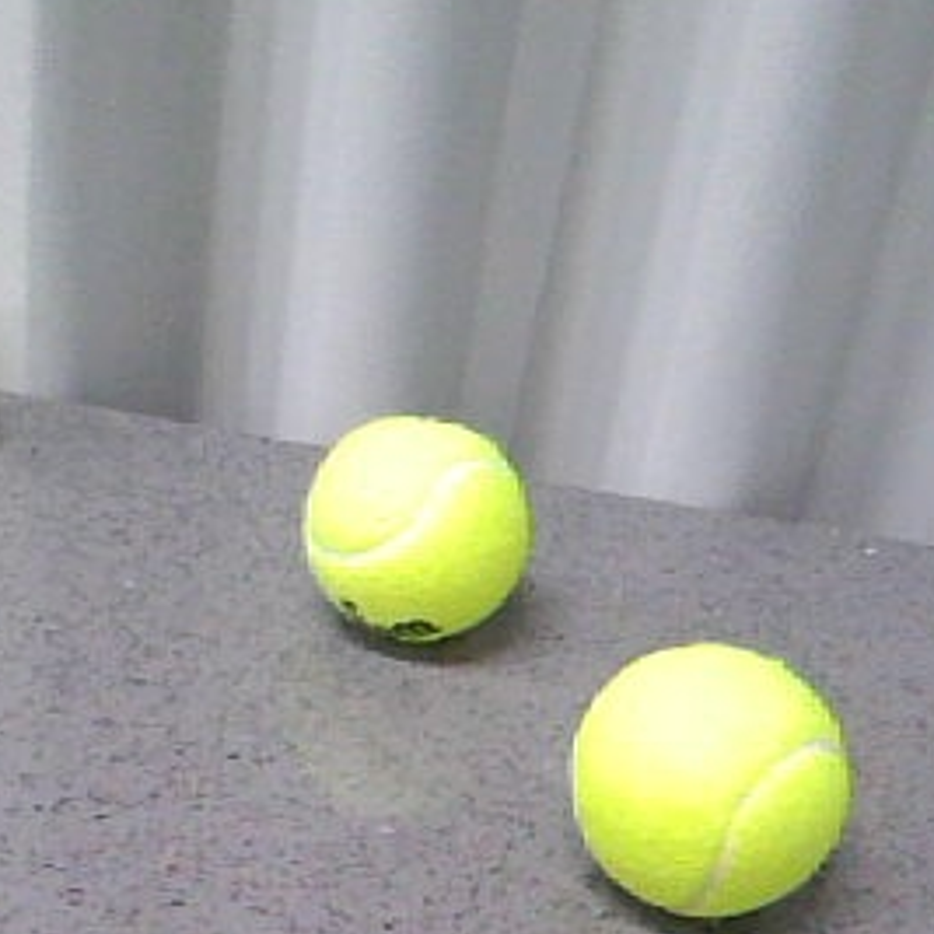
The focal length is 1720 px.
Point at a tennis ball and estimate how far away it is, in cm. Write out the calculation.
Location: (708, 750)
Opposite edges: (571, 780), (851, 780)
Size in the image = 851 − 571 = 280 px
Physical size ≈ 6.6 cm
Depth = focal length × physical size ÷ size in the image = 1720 × 6.6 ÷ 280 = 40.5 cm
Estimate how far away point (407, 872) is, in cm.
43.0
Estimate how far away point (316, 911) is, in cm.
41.2
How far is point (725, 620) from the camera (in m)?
0.568
